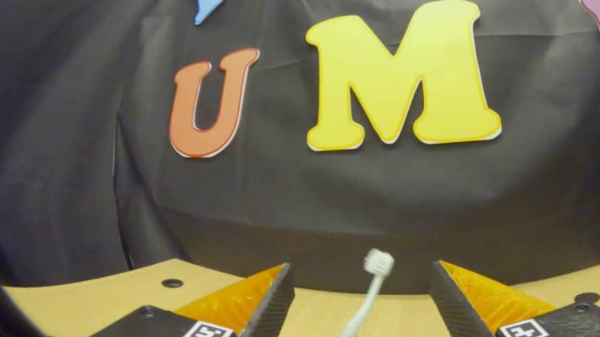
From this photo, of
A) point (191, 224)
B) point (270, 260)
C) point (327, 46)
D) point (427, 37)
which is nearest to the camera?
point (427, 37)

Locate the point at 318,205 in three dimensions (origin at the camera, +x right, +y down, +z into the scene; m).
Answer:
(0.036, 0.085, 0.551)

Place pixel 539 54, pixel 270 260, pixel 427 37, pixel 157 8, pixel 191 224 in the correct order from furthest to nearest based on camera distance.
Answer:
pixel 157 8
pixel 191 224
pixel 270 260
pixel 427 37
pixel 539 54

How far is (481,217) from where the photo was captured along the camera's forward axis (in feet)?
1.322

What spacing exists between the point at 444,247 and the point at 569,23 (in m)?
0.558

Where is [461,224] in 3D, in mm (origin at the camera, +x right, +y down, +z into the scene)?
(278, 120, 422)

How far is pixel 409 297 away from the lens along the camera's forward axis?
1.657 feet

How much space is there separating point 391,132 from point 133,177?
87.4 centimetres

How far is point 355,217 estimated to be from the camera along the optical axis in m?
0.515

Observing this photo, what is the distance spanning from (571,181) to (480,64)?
29.8cm

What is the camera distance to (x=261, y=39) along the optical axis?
25.39 inches

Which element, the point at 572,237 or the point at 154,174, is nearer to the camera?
the point at 572,237

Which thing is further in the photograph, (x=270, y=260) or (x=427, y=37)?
(x=270, y=260)

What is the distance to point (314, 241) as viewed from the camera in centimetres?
56.2

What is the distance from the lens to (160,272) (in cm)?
69.7

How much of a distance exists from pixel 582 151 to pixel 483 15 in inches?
13.81

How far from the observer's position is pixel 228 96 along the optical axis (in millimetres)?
682

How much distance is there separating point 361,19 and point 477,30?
24.5cm

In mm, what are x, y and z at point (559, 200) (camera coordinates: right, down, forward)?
(445, 83, 328)

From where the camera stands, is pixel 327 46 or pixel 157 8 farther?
pixel 157 8

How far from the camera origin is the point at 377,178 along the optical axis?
1.614ft

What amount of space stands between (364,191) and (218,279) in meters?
0.490

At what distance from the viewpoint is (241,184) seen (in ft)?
2.117
